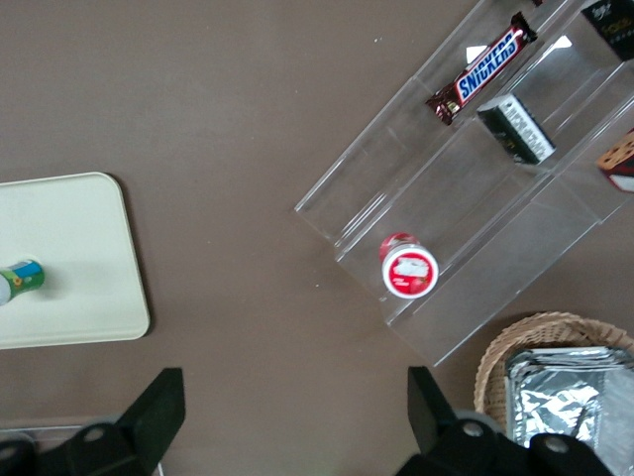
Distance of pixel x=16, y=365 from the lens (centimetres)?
64.7

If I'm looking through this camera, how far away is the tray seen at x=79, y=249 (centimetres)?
59.1

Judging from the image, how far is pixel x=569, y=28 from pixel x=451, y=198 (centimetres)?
24.8

